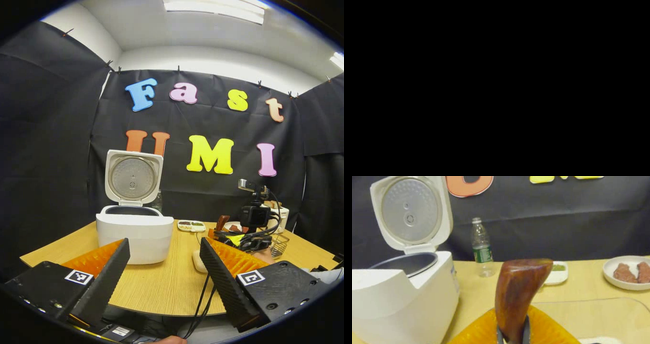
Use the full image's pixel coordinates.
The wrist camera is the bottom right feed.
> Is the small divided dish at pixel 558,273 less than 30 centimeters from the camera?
no
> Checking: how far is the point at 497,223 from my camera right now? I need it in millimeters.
about 809 millimeters
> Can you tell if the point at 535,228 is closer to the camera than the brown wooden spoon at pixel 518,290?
no
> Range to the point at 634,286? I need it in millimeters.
about 308 millimeters
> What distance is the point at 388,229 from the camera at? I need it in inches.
about 16.4 inches
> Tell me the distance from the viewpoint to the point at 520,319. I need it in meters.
about 0.103 meters
